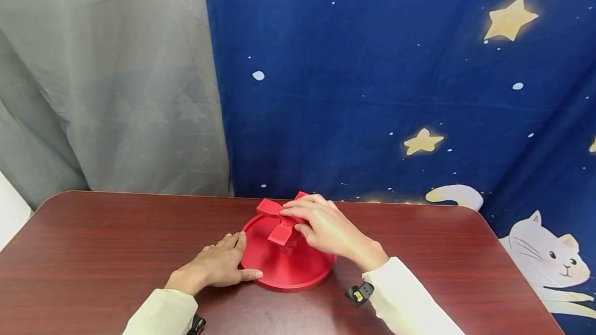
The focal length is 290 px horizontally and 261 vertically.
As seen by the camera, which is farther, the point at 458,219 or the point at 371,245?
the point at 458,219

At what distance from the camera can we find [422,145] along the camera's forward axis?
0.579 m

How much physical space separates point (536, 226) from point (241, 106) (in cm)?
61.6

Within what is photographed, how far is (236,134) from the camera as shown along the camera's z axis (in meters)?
0.541

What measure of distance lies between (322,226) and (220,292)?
24.1 cm

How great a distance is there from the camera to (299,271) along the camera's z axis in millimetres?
533

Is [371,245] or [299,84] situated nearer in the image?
[371,245]

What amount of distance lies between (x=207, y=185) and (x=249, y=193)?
0.094 meters

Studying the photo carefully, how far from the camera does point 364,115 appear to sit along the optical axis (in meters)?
0.516

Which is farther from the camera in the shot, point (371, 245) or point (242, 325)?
point (242, 325)

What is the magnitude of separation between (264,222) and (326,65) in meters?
0.366

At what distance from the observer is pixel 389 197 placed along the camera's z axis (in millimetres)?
699

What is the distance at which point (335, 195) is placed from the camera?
680 mm

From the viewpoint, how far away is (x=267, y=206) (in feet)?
1.683

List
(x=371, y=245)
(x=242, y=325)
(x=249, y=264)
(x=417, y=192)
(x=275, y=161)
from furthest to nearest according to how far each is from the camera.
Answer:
(x=417, y=192) > (x=275, y=161) > (x=249, y=264) > (x=242, y=325) > (x=371, y=245)

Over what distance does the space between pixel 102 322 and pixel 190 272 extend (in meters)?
0.177

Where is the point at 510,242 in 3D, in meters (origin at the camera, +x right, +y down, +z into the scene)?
(0.465, 0.182, 0.616)

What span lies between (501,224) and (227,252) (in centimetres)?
61.8

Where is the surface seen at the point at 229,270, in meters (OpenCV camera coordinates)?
(-0.107, 0.179, 0.449)

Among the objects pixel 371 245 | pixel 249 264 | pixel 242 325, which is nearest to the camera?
pixel 371 245

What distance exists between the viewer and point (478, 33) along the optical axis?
42.7cm

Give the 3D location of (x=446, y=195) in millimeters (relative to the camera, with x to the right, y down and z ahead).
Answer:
(369, 76, 707)

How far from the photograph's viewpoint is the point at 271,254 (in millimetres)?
555
